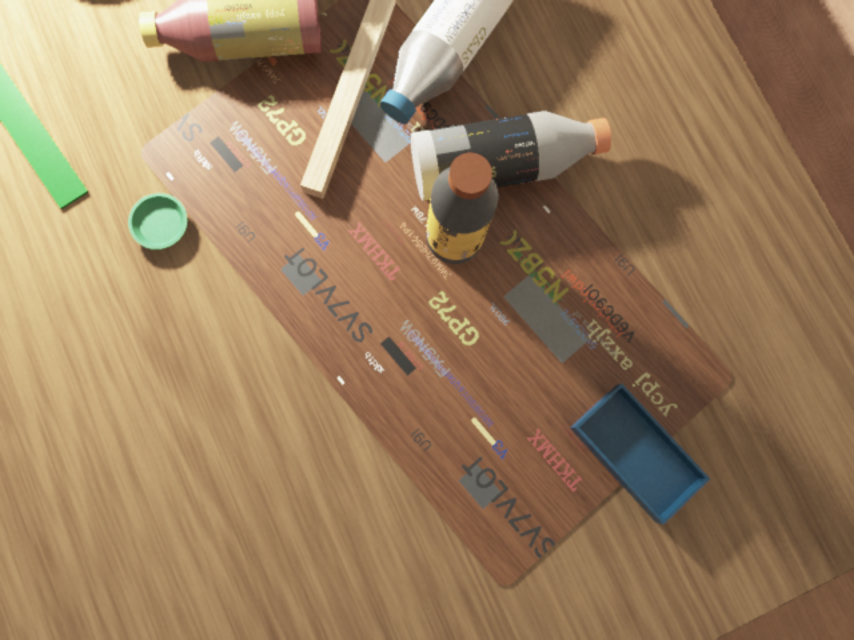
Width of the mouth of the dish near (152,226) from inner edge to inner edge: 4.5 centimetres
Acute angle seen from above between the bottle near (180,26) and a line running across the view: 6 degrees
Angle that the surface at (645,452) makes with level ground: 0 degrees
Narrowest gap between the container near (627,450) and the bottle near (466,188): 16.8 centimetres
